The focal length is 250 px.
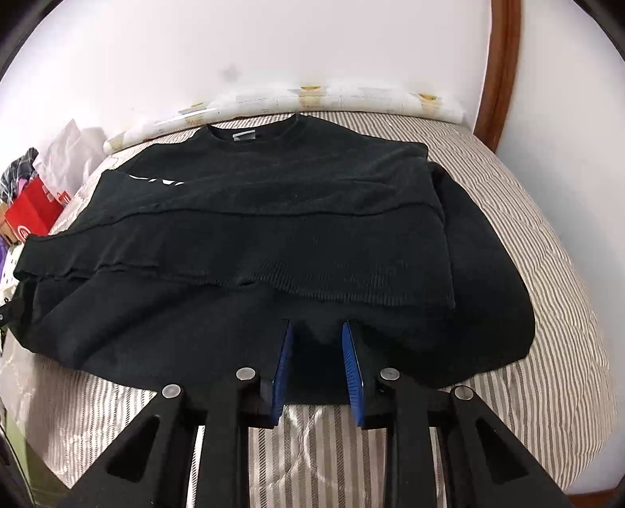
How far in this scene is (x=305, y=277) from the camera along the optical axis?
15.5 centimetres

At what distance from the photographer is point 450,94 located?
419 millimetres

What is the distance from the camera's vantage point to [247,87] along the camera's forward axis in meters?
0.435

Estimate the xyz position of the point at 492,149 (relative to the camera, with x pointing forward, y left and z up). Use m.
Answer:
(0.461, -0.452, 0.272)

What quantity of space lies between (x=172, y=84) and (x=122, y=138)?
198 mm

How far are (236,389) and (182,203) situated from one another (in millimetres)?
199

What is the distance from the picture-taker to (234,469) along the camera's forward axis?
0.124 ft

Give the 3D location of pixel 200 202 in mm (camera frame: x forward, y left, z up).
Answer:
(207, 103, 48)

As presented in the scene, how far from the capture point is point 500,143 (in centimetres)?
42.7

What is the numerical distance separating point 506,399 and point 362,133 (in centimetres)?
40.7

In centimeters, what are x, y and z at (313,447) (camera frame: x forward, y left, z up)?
(11.8, 0.0, -11.9)

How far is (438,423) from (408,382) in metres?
0.019

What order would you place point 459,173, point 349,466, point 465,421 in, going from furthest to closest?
point 459,173 → point 349,466 → point 465,421

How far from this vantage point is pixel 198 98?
0.441m

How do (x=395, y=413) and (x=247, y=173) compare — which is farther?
(x=247, y=173)

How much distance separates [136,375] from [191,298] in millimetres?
75

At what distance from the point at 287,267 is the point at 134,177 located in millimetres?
339

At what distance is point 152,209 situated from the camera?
0.702 feet

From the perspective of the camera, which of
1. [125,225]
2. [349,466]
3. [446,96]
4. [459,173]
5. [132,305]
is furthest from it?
[446,96]

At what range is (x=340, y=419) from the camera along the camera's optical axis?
0.419 ft

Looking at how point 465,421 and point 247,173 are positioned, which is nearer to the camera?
point 465,421

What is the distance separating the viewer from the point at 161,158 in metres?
0.336

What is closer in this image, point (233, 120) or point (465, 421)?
point (465, 421)
